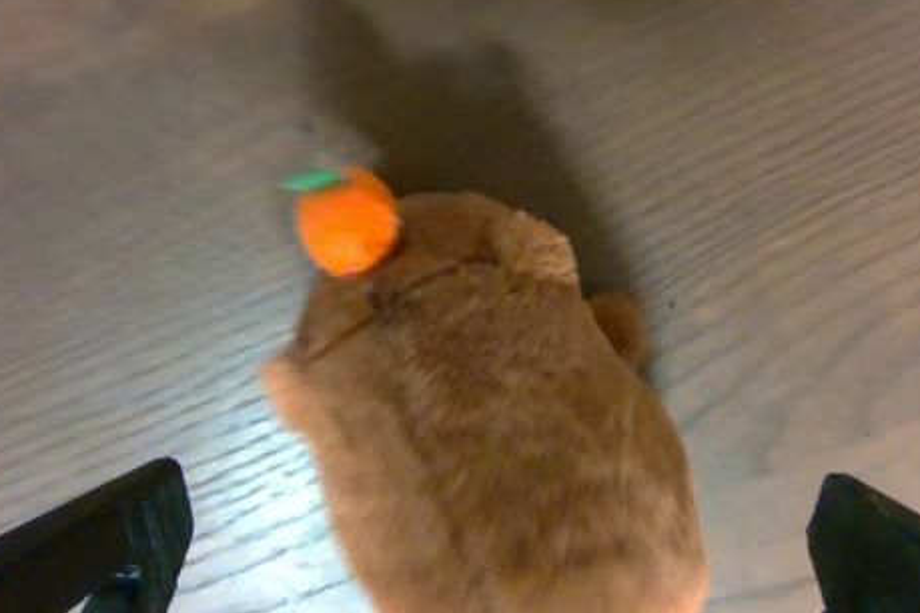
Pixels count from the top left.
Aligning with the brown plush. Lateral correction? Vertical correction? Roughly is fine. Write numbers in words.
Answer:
Left six millimetres; up one millimetre
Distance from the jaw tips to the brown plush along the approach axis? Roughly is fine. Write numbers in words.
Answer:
Thirty millimetres
